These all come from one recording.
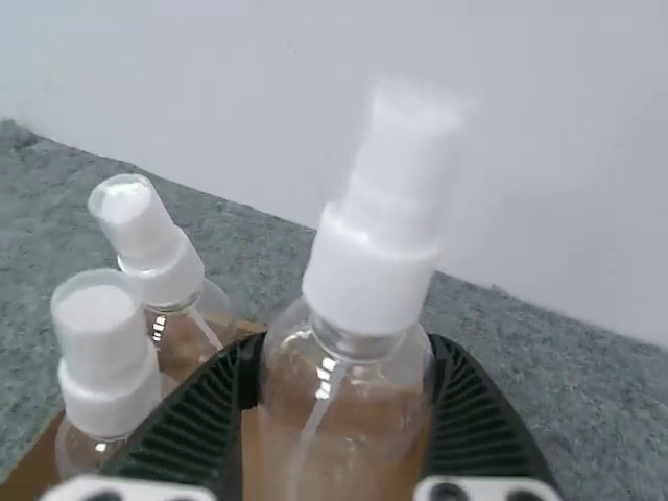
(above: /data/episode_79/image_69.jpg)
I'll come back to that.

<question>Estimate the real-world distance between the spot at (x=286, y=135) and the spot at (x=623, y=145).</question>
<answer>A string stretched from the spot at (x=286, y=135) to the spot at (x=623, y=145) would measure 211 millimetres.</answer>
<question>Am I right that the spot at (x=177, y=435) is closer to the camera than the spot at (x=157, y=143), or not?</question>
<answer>Yep.</answer>
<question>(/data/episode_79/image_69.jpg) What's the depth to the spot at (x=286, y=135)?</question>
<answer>The distance from the camera to the spot at (x=286, y=135) is 334 millimetres.</answer>
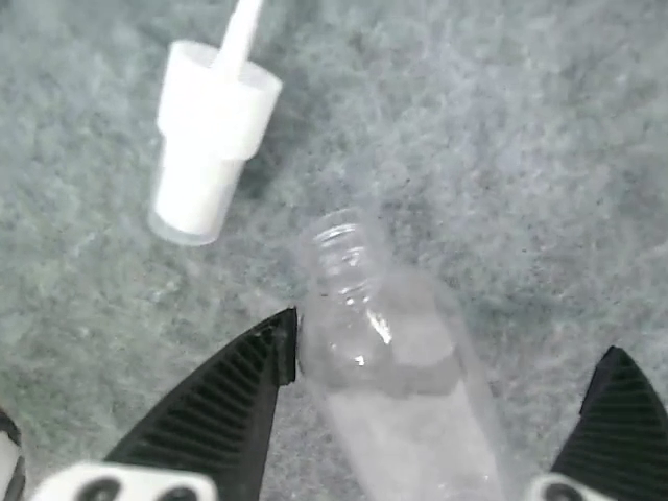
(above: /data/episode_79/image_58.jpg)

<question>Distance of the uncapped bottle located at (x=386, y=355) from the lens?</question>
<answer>From the viewpoint of this photo, the uncapped bottle located at (x=386, y=355) is 131 millimetres away.</answer>
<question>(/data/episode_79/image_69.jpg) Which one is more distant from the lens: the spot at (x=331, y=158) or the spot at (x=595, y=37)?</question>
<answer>Checking the spot at (x=331, y=158) against the spot at (x=595, y=37), the farther from the camera turns out to be the spot at (x=331, y=158).</answer>
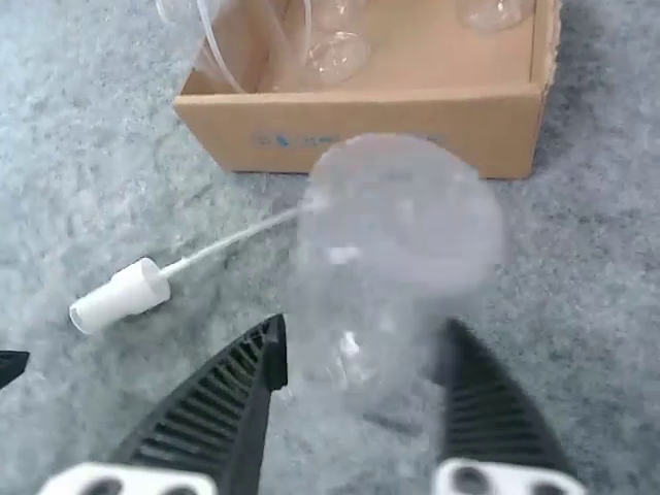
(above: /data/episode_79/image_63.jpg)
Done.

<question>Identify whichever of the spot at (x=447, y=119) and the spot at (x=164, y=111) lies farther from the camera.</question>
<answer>For the spot at (x=447, y=119) versus the spot at (x=164, y=111), the deeper object is the spot at (x=164, y=111).</answer>
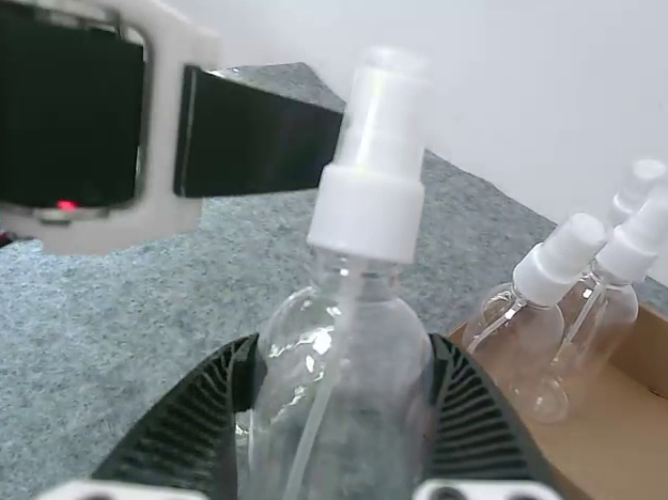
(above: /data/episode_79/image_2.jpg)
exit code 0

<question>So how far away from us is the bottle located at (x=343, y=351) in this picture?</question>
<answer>Relative to the camera, the bottle located at (x=343, y=351) sits at a depth of 106 millimetres.</answer>
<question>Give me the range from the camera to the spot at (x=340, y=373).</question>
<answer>Measured from the camera, the spot at (x=340, y=373) is 106 millimetres away.</answer>
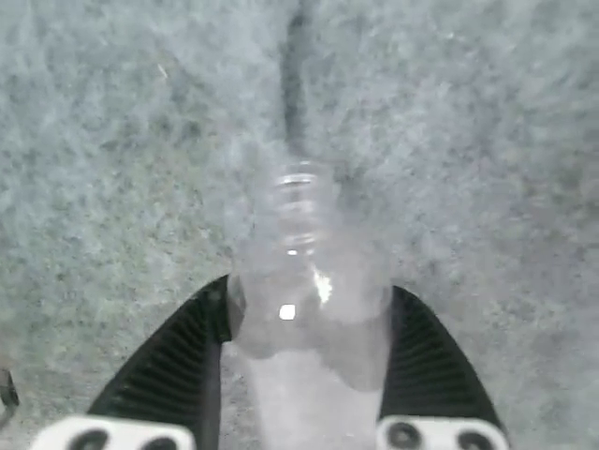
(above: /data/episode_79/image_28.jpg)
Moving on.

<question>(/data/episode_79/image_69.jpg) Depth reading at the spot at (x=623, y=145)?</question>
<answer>The spot at (x=623, y=145) lies at roughly 268 millimetres from the camera.</answer>
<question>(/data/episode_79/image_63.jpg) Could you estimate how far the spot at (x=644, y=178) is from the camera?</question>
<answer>The depth of the spot at (x=644, y=178) is 188 millimetres.</answer>
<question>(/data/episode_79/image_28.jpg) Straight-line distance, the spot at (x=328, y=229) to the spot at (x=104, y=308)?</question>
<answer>The spot at (x=104, y=308) lies at a distance from the spot at (x=328, y=229) of about 85 millimetres.</answer>
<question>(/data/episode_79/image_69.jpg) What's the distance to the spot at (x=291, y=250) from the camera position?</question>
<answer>The spot at (x=291, y=250) sits 356 millimetres from the camera.</answer>
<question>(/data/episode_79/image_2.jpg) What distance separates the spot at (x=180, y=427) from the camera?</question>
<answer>In camera coordinates, the spot at (x=180, y=427) has a depth of 90 millimetres.</answer>
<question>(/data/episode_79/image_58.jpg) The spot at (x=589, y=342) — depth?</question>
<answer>The distance from the camera to the spot at (x=589, y=342) is 142 millimetres.</answer>
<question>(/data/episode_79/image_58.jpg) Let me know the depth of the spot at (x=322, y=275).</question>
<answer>The depth of the spot at (x=322, y=275) is 135 millimetres.</answer>
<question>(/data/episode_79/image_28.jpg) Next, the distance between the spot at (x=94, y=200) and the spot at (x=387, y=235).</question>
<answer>The spot at (x=387, y=235) lies at a distance from the spot at (x=94, y=200) of about 88 millimetres.</answer>
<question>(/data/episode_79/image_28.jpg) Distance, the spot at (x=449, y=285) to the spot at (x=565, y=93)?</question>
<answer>The 3D distance between the spot at (x=449, y=285) and the spot at (x=565, y=93) comes to 61 millimetres.</answer>
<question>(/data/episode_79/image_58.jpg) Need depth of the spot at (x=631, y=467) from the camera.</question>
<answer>Measured from the camera, the spot at (x=631, y=467) is 78 millimetres away.</answer>
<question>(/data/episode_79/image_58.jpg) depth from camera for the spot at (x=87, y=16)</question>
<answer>From the lens, the spot at (x=87, y=16) is about 110 millimetres away.</answer>
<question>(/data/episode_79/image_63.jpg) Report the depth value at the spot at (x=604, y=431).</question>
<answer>The camera sees the spot at (x=604, y=431) at a depth of 156 millimetres.</answer>
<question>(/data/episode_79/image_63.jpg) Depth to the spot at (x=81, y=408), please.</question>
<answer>The estimated depth of the spot at (x=81, y=408) from the camera is 216 millimetres.</answer>
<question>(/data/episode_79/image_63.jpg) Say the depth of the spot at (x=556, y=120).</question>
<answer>Relative to the camera, the spot at (x=556, y=120) sits at a depth of 210 millimetres.</answer>
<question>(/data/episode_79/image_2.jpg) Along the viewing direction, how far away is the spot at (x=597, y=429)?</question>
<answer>The range from the camera to the spot at (x=597, y=429) is 278 millimetres.</answer>
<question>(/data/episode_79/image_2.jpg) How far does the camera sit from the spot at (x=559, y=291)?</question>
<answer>The z-distance from the camera to the spot at (x=559, y=291) is 215 millimetres.</answer>
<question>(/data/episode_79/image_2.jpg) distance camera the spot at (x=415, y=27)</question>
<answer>From where the picture was taken, the spot at (x=415, y=27) is about 524 millimetres away.</answer>
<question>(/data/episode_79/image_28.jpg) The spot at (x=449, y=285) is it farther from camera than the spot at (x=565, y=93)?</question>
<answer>Yep.</answer>
